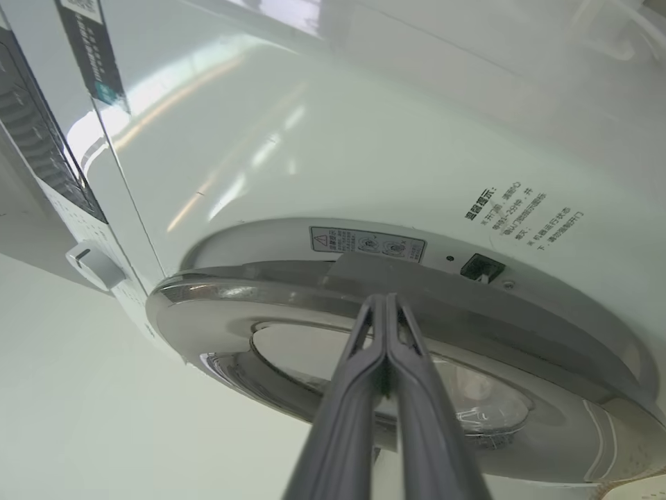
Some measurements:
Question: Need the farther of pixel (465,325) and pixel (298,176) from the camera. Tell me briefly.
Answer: pixel (298,176)

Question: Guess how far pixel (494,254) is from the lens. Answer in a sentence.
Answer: It's about 5.7 in away.

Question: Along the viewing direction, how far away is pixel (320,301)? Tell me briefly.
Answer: 5.5 in.

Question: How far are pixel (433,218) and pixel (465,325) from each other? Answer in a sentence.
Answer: That's roughly 1.9 in.

